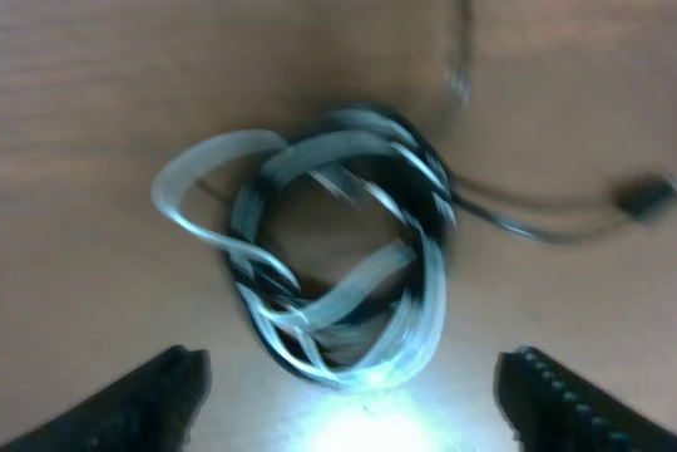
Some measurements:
Q: Tell me the width of the black plug near (647,196) in the real world. Answer in meters.
A: Somewhere near 0.02m.
Q: Guess how far the black plug near (647,196) is from the lens. Answer in meters.
A: The depth is 0.21m.
